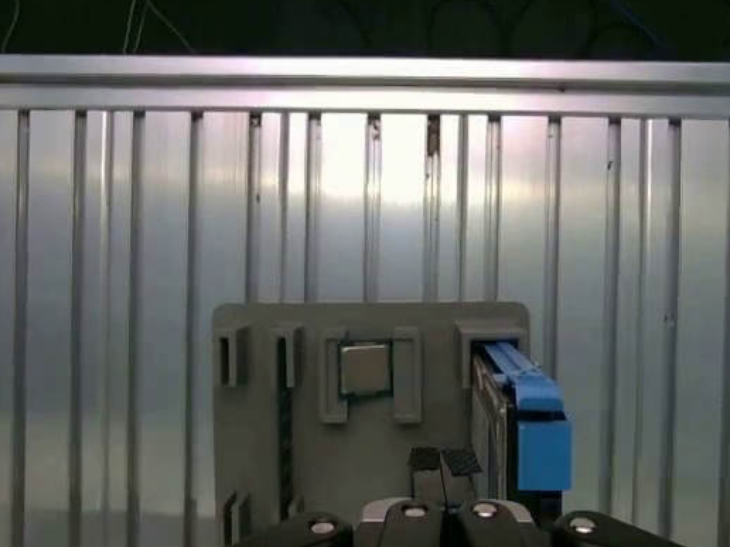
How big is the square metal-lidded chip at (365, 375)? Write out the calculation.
True size ≈ 3.2 cm
Edge pixels: (365, 344), (365, 395)
Size in pixels = 395 - 344 = 51 px
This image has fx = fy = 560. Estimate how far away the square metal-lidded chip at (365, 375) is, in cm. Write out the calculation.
Depth = focal length * true size / size in pixels = 560 * 3.2 / 51 = 35.1 cm
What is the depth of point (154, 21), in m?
1.199
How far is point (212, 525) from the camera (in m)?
0.376
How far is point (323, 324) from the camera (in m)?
0.366
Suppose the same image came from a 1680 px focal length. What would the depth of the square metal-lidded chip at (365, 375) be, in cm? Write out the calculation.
Depth = focal length * true size / size in pixels = 1680 * 3.2 / 51 = 105.4 cm
